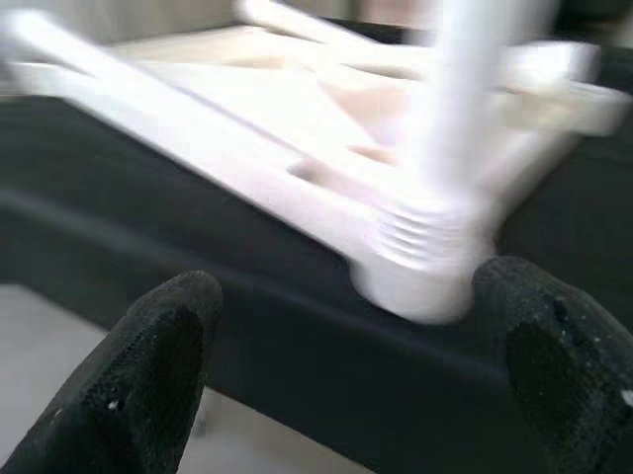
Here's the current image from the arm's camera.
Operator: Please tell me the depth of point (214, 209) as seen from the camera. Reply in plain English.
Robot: From the viewpoint of this photo, point (214, 209) is 24.1 centimetres away.
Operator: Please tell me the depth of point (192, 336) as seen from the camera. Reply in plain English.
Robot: From the viewpoint of this photo, point (192, 336) is 7.9 centimetres away.
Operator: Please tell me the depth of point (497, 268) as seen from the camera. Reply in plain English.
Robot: From the viewpoint of this photo, point (497, 268) is 9.2 centimetres away.
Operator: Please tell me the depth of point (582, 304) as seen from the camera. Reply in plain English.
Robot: From the viewpoint of this photo, point (582, 304) is 7.1 centimetres away.
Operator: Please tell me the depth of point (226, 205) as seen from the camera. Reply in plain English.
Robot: From the viewpoint of this photo, point (226, 205) is 24.4 centimetres away.
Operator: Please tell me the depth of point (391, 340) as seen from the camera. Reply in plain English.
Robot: From the viewpoint of this photo, point (391, 340) is 17.0 centimetres away.
